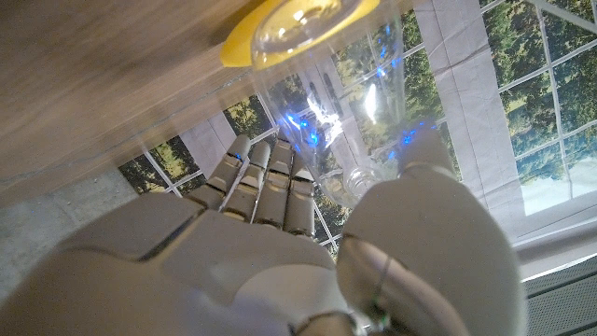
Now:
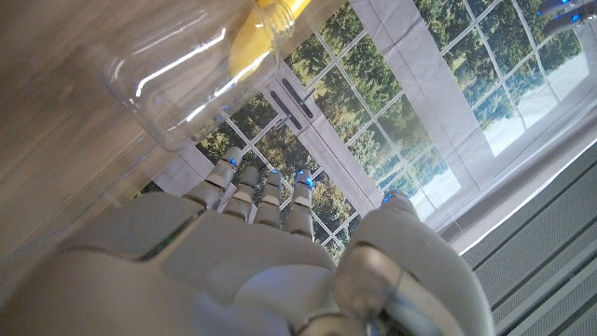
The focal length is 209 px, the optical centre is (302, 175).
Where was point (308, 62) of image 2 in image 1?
[353, 63]
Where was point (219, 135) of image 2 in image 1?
[249, 111]
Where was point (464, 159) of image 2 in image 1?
[490, 207]
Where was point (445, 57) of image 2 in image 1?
[502, 95]
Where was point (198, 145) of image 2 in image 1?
[227, 113]
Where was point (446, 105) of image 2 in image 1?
[488, 147]
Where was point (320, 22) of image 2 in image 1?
[374, 26]
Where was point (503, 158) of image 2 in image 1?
[535, 220]
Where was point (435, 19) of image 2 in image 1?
[503, 51]
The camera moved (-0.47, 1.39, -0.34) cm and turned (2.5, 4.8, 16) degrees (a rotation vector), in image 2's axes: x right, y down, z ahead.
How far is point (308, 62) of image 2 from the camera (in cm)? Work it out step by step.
Match in image 1: (353, 63)
Lens distortion: small, but non-square pixels can throw off triangulation
Depth by eye ≈ 57.8 cm
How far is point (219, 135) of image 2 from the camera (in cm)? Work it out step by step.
Match in image 1: (249, 111)
Lens distortion: small
Without the rotation = (249, 111) rotated by (-2.5, -4.8, -16) degrees = (216, 139)
Disparity in y = 139 - 135 = 4 px, too small to triangulate
Depth by eye ≈ 58.5 cm
